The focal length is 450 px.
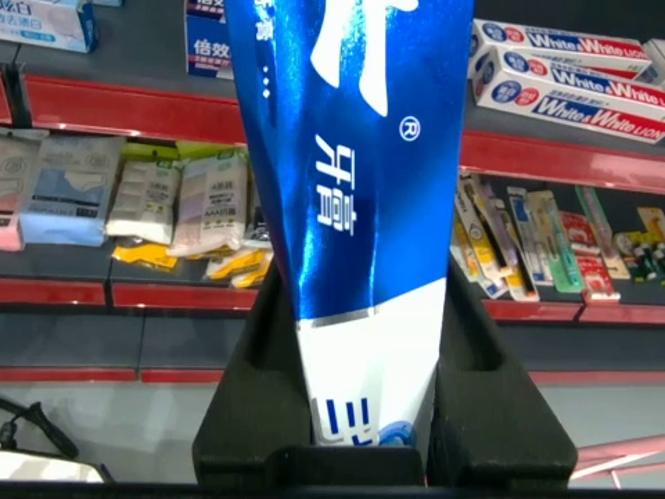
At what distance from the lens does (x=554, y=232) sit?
3.180 ft

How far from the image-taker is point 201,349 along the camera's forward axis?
1073mm

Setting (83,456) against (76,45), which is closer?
(76,45)

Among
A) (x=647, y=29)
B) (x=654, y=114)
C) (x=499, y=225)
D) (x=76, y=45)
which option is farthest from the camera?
(x=499, y=225)

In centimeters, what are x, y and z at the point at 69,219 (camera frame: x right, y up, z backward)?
(-40.9, 4.5, -68.6)

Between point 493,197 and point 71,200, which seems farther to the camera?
point 493,197

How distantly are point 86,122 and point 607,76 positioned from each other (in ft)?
1.62

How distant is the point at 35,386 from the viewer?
3.395 ft

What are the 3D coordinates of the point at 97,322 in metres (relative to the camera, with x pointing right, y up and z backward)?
(-0.556, -0.173, -1.043)

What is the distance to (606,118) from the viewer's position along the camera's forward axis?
1.548 ft

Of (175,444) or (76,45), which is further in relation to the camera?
(175,444)

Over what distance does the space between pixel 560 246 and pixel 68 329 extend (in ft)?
3.60

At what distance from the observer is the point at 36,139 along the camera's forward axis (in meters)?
0.75

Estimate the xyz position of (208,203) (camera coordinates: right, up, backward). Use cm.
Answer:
(-20.5, 7.3, -73.0)

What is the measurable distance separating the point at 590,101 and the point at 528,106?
60mm

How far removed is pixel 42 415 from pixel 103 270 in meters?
0.54

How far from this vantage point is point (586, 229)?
1001mm

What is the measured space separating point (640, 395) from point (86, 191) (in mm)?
1591

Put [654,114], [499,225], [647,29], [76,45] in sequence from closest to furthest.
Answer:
[76,45]
[654,114]
[647,29]
[499,225]

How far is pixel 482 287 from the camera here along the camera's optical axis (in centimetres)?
85.8

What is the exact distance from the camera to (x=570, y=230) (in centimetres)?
98.3

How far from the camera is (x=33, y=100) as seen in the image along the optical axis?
1.155 ft
